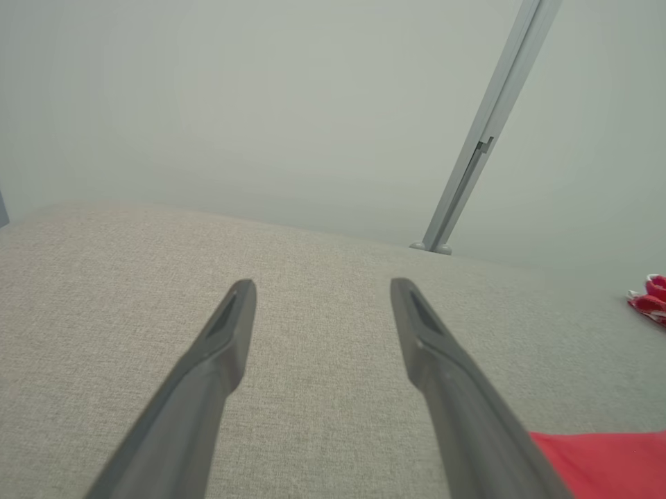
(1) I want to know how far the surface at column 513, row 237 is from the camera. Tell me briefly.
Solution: Maybe 84.3 cm.
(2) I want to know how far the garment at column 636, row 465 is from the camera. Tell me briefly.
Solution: Maybe 23.3 cm.
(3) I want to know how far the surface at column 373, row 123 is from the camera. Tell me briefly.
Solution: Maybe 67.0 cm.
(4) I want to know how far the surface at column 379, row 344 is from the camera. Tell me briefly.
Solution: Maybe 30.3 cm.
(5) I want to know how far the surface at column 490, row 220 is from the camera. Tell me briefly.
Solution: Maybe 81.6 cm.
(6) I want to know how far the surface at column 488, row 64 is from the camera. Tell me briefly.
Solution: Maybe 62.8 cm.
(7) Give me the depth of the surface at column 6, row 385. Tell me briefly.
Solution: Estimated at 20.9 cm.
